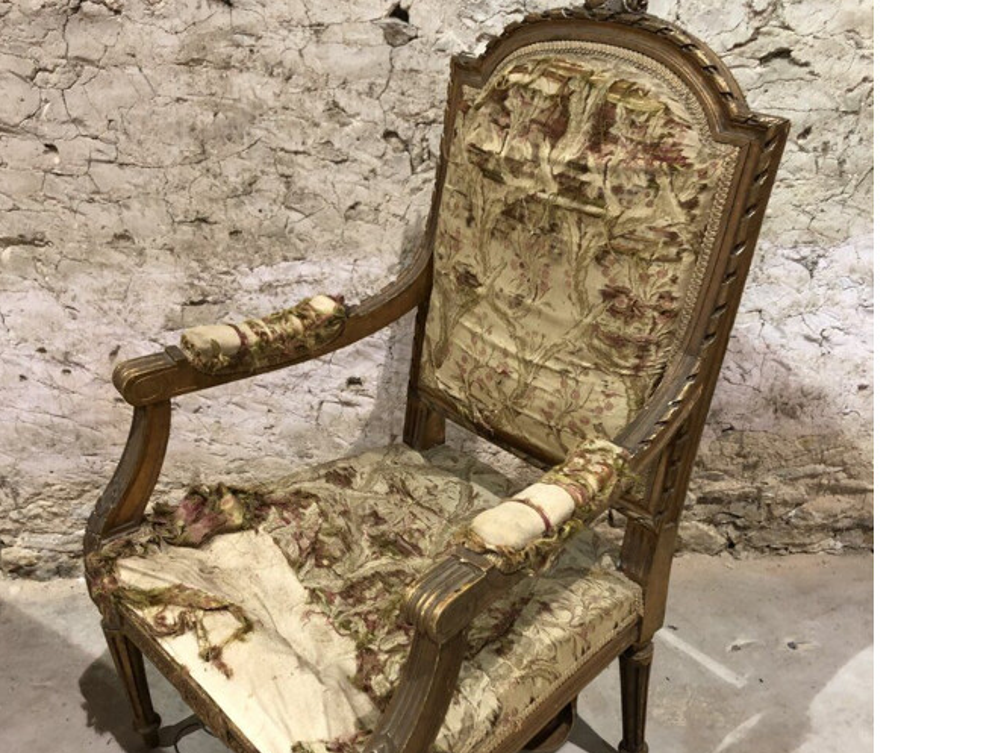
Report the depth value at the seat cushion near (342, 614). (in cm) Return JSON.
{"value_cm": 117.8}
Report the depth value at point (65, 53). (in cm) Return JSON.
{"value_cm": 139.7}
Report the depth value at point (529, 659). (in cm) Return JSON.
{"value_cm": 112.2}
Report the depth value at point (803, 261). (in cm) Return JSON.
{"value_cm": 156.3}
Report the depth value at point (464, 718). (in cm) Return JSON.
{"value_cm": 106.9}
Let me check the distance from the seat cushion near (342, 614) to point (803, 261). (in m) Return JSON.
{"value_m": 0.881}
